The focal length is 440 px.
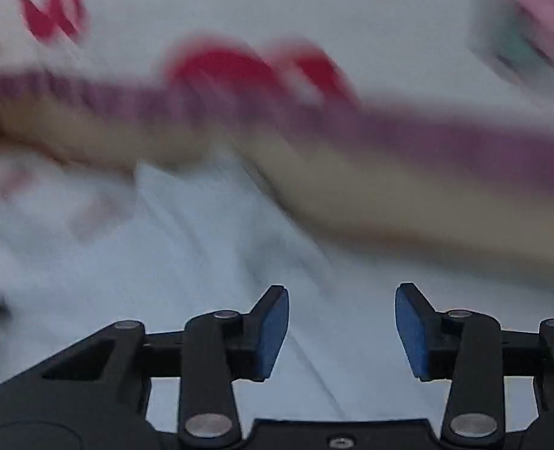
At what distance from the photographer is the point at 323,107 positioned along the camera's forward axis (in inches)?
13.30

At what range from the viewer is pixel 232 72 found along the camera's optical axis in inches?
14.92

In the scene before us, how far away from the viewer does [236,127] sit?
43.3 cm

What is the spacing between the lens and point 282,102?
36.6cm

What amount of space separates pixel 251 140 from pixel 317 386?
0.24m

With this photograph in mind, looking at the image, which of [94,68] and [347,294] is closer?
[347,294]

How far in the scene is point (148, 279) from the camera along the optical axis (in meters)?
0.39

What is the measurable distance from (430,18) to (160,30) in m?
0.27

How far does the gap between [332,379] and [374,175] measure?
168 mm

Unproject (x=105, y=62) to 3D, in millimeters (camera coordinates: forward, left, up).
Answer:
(471, 203, 181)

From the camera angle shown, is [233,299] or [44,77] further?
[44,77]

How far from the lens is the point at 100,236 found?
46.2 cm

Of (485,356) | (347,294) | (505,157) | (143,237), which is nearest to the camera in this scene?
(485,356)

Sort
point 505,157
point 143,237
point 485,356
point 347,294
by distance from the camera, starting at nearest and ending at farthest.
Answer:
point 485,356
point 505,157
point 347,294
point 143,237

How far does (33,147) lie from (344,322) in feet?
2.13

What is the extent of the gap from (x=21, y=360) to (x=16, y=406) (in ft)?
1.09

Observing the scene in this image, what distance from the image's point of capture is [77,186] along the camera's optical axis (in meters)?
0.56

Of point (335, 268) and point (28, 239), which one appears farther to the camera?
point (28, 239)

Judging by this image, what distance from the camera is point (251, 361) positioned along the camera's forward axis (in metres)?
0.09

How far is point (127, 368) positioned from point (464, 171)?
281 millimetres

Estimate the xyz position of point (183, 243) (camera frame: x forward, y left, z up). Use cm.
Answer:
(42.1, 8.8, -1.8)

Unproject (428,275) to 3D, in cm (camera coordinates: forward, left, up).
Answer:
(34.3, -11.9, -4.2)

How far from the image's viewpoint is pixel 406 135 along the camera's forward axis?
309mm
